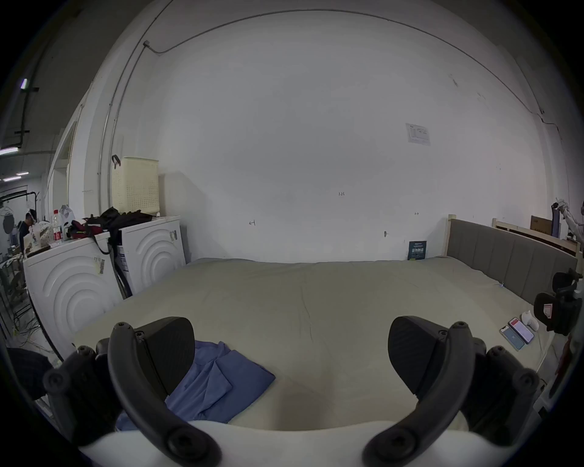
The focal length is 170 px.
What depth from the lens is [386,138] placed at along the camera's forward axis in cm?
101.1

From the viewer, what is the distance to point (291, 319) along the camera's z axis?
1.864 feet

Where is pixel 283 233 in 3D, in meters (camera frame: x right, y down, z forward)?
(-0.063, -0.009, 1.235)

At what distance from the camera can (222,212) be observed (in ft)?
4.151

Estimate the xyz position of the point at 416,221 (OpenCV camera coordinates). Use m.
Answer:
(0.950, -0.101, 1.098)

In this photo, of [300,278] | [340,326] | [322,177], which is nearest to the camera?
[340,326]

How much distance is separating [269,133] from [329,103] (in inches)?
19.56

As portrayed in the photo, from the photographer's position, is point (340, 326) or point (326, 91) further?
point (326, 91)

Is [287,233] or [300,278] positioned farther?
[287,233]

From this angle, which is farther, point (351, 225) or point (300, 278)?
point (351, 225)

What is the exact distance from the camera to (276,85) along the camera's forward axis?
3.343 ft

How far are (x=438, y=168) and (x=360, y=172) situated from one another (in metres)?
0.697

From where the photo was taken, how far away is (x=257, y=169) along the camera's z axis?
46.17 inches

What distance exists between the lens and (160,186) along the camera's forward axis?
1.297 meters

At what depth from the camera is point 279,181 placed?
46.12 inches

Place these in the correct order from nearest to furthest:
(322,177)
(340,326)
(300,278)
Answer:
(340,326), (300,278), (322,177)

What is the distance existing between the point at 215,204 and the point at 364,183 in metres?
1.117

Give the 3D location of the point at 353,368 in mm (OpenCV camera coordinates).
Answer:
(159, 349, 344)

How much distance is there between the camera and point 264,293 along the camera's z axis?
753 millimetres

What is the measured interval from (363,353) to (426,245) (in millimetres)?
1163

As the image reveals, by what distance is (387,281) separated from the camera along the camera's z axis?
2.611 ft

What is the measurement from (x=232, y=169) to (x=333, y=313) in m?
1.160

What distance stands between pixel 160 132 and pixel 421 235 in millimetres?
2550
